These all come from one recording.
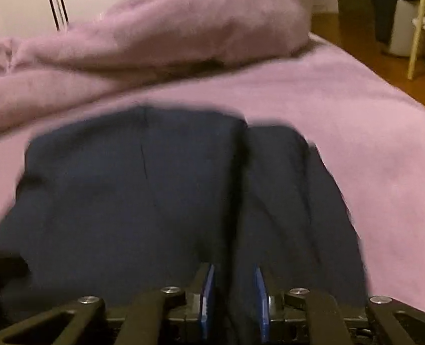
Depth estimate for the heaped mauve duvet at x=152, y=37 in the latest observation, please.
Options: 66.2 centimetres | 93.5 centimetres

66.2 centimetres

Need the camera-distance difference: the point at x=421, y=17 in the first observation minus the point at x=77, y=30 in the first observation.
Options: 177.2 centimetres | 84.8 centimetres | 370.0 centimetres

84.8 centimetres

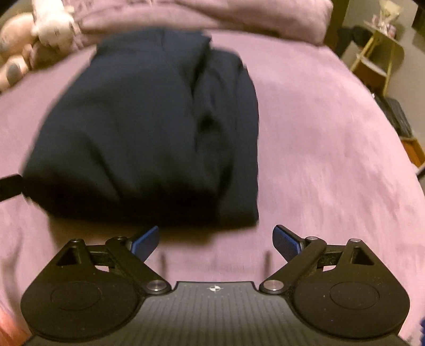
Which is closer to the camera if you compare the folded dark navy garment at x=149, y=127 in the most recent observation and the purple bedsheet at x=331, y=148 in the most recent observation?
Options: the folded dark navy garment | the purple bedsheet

the folded dark navy garment

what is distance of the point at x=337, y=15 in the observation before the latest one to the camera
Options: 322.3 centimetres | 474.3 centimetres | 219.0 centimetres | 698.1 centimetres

322.3 centimetres

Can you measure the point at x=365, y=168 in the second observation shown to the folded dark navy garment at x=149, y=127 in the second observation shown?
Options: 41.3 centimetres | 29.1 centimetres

29.1 centimetres

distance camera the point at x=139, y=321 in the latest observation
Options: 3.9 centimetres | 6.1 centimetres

3.9 centimetres

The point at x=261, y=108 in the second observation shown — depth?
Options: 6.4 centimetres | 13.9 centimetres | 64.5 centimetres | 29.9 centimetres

29.9 centimetres

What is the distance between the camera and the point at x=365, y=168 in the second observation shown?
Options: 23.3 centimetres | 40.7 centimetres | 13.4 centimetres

23.3 centimetres

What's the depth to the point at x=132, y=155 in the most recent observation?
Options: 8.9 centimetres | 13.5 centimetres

13.5 centimetres

